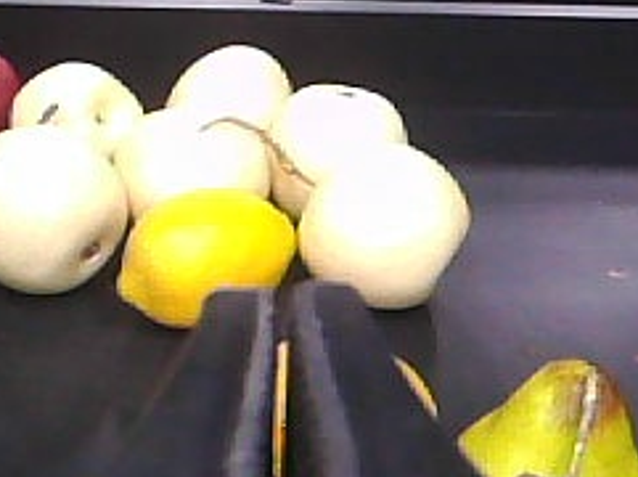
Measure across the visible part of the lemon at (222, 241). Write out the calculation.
True span: about 8.6 cm
Edge pixels: (121, 290), (283, 212)
Apparent span = sqrt((283 - 121)^2 + (290 - 212)^2) = 180 px
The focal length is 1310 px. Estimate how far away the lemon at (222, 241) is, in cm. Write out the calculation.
Distance = focal length * true span / apparent span = 1310 * 8.6 / 180 = 62.6 cm
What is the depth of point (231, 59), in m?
0.763
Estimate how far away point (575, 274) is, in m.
0.682
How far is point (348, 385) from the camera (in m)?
0.096
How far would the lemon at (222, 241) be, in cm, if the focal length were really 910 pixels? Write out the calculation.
Distance = focal length * true span / apparent span = 910 * 8.6 / 180 = 43.5 cm
